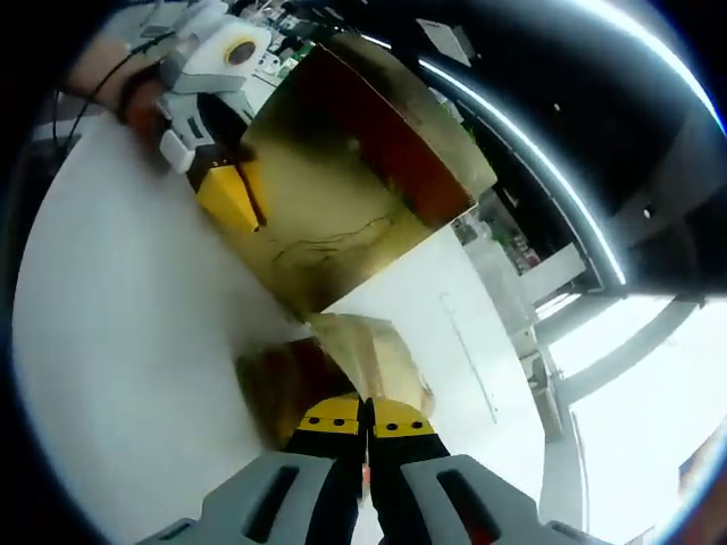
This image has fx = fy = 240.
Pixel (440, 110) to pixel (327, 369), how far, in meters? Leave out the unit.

0.180

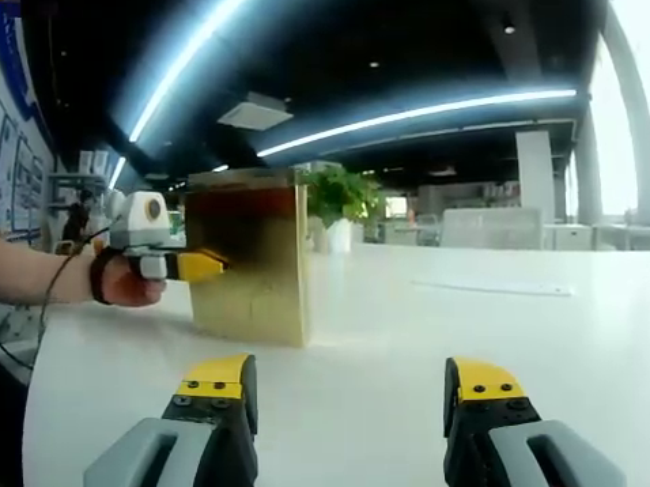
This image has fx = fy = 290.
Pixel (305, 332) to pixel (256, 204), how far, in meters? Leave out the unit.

0.131

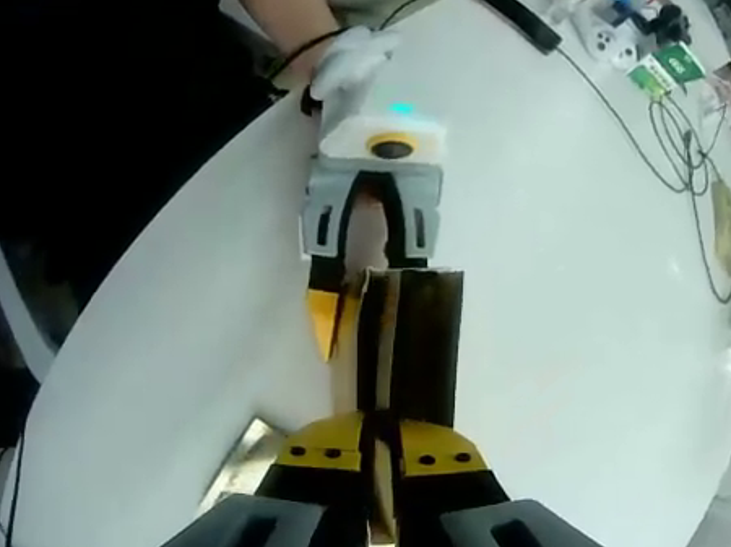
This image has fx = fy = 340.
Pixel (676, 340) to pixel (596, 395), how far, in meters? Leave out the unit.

0.211

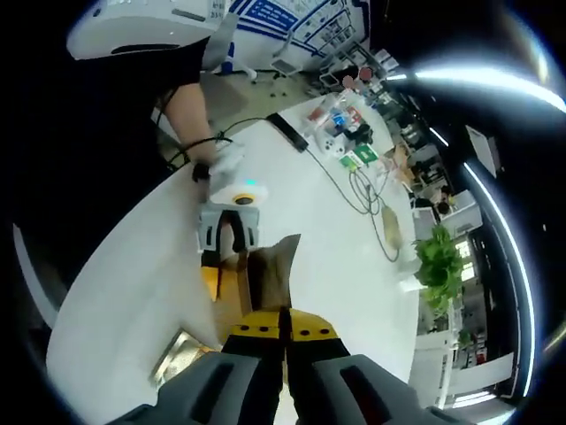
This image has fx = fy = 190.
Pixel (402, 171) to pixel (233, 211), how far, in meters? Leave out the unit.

1.338

